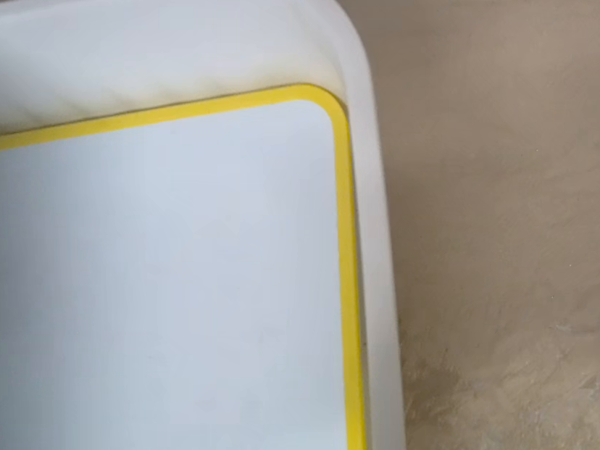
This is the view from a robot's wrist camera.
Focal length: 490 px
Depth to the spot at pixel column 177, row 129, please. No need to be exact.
0.21 metres
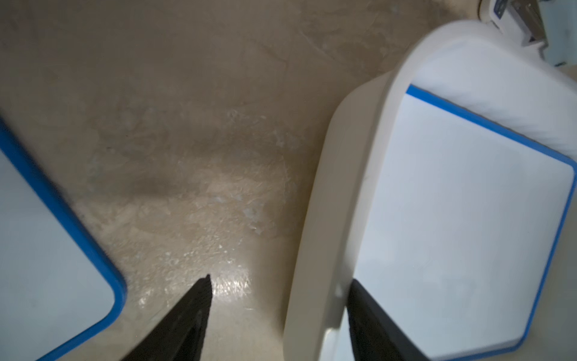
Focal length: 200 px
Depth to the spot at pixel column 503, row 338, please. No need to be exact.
0.24 metres
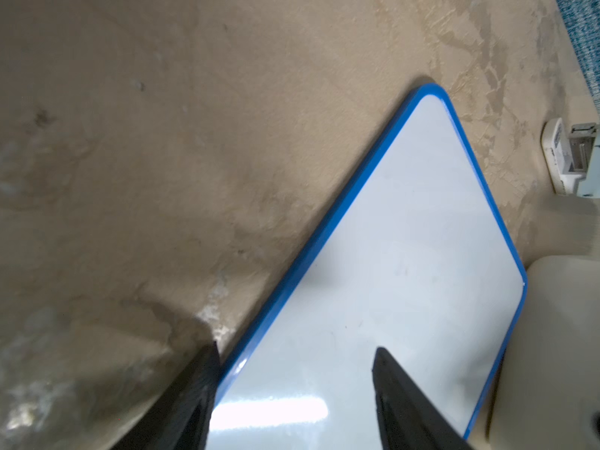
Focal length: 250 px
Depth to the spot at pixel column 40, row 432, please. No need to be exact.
0.06 metres
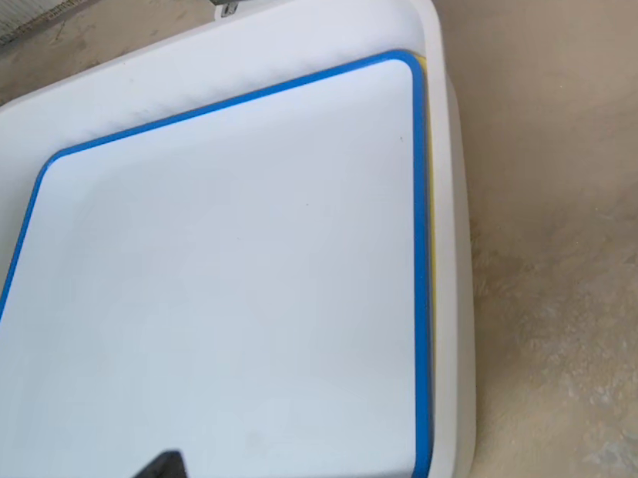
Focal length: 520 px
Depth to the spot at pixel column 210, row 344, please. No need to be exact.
0.29 metres
